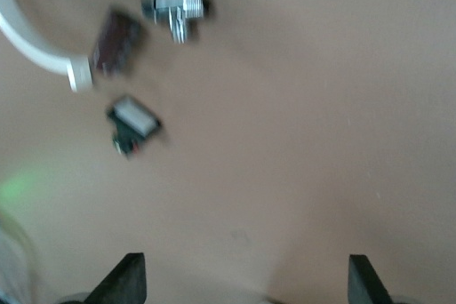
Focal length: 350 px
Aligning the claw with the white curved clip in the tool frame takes 0.257 metres left and 0.177 metres up.
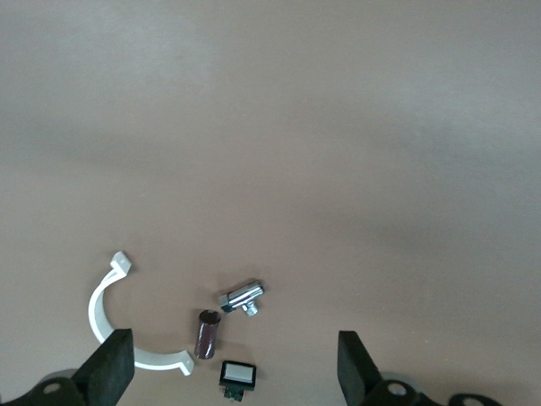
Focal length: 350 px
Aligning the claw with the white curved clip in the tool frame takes 0.149 metres left and 0.167 metres down.
